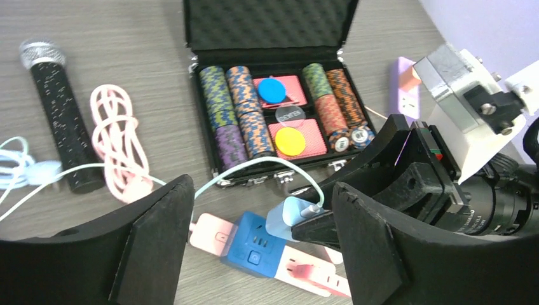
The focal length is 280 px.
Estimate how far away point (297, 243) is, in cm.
40.7
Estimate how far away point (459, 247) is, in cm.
5.3
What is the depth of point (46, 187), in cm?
34.6
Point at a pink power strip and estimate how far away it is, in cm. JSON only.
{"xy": [212, 229], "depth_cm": 35.7}
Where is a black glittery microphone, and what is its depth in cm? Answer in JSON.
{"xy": [42, 55], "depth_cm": 36.6}
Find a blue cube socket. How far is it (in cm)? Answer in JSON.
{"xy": [253, 249], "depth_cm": 30.3}
